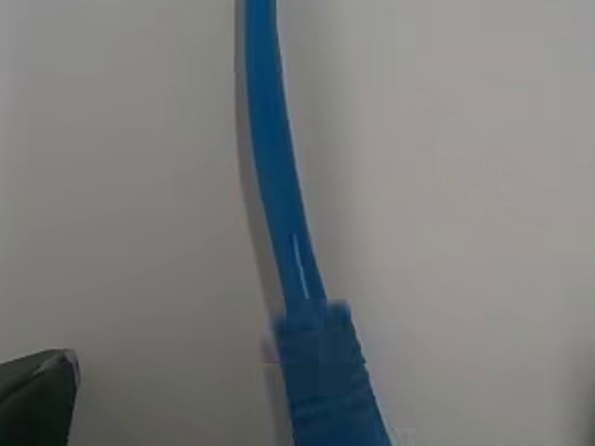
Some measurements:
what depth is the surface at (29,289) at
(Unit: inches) About 4.2 in
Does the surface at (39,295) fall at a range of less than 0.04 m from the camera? No
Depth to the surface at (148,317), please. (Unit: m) About 0.103 m
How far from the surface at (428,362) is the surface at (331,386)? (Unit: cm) About 1.5 cm
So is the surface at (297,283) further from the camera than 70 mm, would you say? Yes
